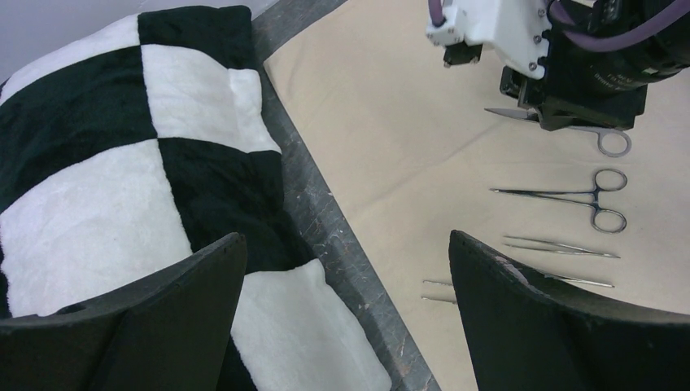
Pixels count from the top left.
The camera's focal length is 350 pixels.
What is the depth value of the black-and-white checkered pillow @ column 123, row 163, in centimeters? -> approx. 30.2 centimeters
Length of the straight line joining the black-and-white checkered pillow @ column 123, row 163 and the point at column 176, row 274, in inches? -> approx. 10.2 inches
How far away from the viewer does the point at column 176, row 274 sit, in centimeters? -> approx. 9.7 centimeters
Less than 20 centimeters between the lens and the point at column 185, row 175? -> no
